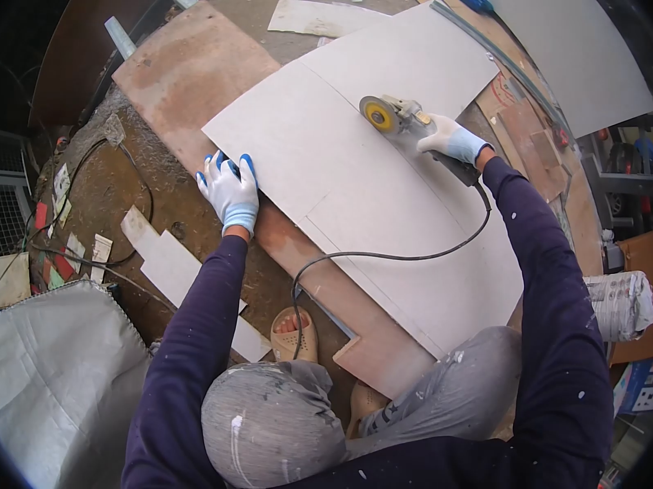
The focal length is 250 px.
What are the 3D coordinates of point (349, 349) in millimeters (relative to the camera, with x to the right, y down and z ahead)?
(52, 236, 530)

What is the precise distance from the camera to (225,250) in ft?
1.210

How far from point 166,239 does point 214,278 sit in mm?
346

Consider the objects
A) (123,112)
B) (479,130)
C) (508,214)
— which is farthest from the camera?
(479,130)

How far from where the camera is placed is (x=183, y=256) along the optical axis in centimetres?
54.3

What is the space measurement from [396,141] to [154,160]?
0.613 meters

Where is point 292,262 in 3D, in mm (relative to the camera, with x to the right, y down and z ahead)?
(-67, 36, 497)

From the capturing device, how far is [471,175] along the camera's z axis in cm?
42.8

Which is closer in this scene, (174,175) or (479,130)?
(174,175)

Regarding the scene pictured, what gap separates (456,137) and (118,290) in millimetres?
926

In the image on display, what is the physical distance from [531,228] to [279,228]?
440 mm

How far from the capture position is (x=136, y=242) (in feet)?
1.769

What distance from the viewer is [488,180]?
1.142 feet

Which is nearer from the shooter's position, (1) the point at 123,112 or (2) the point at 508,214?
(2) the point at 508,214

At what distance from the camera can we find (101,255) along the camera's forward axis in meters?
0.528

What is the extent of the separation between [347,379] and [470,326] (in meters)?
0.365

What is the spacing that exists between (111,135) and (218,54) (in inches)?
16.67

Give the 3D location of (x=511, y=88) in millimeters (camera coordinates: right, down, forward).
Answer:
(700, -580, 606)

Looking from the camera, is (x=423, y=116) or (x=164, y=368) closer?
(x=164, y=368)

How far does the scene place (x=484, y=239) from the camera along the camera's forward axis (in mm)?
562

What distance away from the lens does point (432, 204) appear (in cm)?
53.1

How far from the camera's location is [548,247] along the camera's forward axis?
0.235m

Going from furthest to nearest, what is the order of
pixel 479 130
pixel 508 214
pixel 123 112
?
pixel 479 130, pixel 123 112, pixel 508 214
